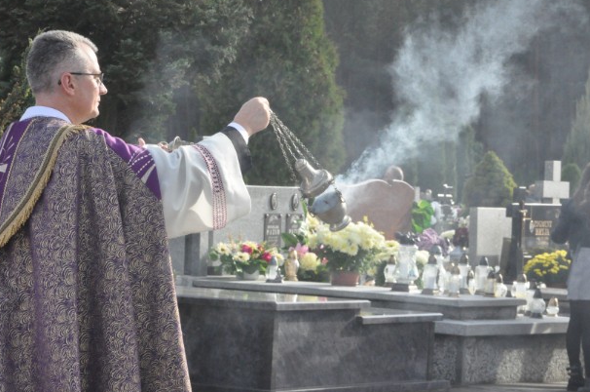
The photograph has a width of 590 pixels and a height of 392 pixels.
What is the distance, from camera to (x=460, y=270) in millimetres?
11704

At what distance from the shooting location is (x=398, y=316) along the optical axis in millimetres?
9912

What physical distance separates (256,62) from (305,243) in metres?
23.2

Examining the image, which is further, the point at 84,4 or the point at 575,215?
the point at 84,4

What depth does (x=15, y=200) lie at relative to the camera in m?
4.27

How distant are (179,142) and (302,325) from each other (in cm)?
159

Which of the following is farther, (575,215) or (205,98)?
(205,98)

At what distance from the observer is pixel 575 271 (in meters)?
9.64

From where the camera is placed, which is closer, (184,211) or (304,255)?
(184,211)

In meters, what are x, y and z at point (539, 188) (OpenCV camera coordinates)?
(4.43, -0.13, 23.69)

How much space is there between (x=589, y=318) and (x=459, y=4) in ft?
141

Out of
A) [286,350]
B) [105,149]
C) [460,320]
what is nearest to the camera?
[105,149]

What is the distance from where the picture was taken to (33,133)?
437cm

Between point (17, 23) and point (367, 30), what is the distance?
26.3m

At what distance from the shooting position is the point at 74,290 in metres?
4.12

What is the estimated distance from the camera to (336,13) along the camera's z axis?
54.1 meters

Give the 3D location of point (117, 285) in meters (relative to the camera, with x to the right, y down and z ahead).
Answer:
(-0.57, 0.28, 4.16)

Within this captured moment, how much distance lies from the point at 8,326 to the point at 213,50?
28.0 meters

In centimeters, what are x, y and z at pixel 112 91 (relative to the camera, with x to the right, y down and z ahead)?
(-414, -237, 2965)

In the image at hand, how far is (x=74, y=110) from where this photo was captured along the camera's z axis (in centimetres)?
445

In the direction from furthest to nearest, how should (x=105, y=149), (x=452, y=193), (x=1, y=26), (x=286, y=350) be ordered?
(x=452, y=193) → (x=1, y=26) → (x=286, y=350) → (x=105, y=149)

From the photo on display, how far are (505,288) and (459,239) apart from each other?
12629 mm

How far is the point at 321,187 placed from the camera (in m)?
8.48
